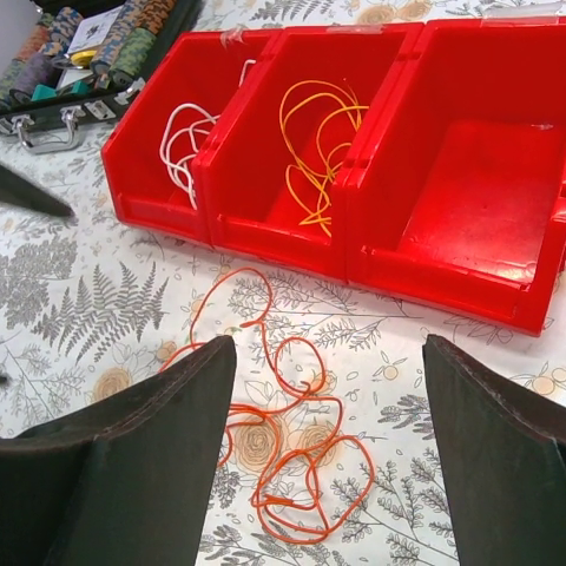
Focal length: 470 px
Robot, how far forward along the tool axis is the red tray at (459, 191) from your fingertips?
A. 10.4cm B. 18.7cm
B.
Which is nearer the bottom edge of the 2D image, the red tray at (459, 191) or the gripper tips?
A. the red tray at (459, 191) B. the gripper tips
B.
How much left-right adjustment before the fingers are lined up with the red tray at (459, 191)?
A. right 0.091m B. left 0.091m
A.
